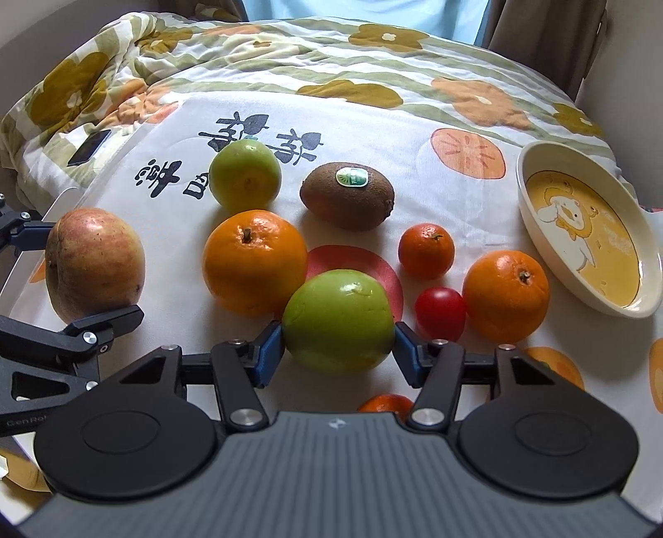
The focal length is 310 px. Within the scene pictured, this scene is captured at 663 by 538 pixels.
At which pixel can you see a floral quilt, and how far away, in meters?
(290, 54), 0.809 meters

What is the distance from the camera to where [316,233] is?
216 mm

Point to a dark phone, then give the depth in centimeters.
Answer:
(89,147), 56.5 centimeters

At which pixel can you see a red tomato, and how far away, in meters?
(440, 313), 0.164 meters

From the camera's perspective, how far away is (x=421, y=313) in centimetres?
16.9

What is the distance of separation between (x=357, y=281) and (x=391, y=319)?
2.2 cm

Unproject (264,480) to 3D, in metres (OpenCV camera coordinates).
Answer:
(-0.012, 0.037, 0.040)

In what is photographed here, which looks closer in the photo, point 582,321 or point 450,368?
point 450,368

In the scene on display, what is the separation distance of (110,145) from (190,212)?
60.4 cm

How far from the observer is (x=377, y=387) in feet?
0.529

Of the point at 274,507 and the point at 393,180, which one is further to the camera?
the point at 393,180

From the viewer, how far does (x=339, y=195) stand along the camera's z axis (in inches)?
7.66

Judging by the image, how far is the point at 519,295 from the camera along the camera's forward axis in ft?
0.486

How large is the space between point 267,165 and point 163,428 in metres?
0.179

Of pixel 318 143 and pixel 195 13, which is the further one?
pixel 195 13

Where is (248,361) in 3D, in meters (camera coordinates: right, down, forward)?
(-0.029, 0.035, 0.094)

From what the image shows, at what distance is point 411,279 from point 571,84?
1.494 metres

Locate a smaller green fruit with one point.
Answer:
(245, 174)

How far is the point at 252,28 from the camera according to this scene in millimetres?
884

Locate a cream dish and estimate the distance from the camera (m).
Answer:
(539,232), 0.186 m

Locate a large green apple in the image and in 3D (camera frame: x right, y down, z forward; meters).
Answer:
(338, 321), at (0.001, 0.026, 0.119)

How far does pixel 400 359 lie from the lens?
0.117 metres

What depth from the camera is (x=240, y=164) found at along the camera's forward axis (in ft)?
0.631
